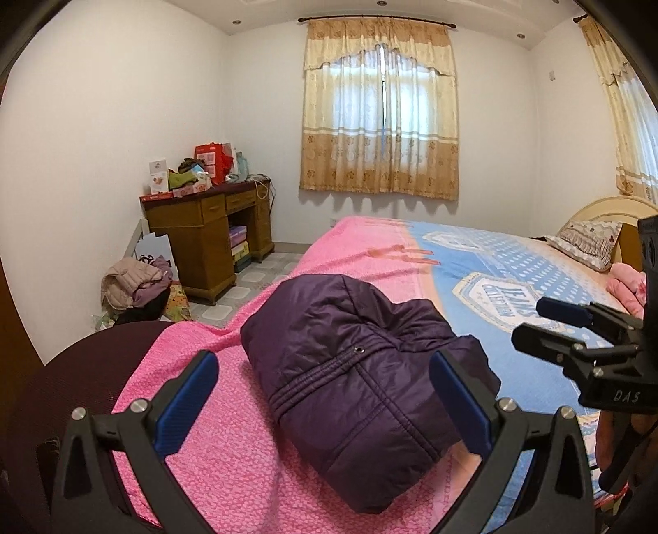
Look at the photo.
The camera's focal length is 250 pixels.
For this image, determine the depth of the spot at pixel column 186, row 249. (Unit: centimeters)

142.3 centimeters.

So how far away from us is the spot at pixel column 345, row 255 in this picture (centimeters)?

I'd estimate 77.7 centimeters.

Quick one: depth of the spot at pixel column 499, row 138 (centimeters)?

The spot at pixel column 499, row 138 sits about 155.1 centimeters away.

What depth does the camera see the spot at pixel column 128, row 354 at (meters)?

I'd estimate 0.332 meters.

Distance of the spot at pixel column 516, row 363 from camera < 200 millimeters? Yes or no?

No.

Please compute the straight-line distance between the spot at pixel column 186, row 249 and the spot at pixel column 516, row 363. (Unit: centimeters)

About 165.3 centimeters apart.

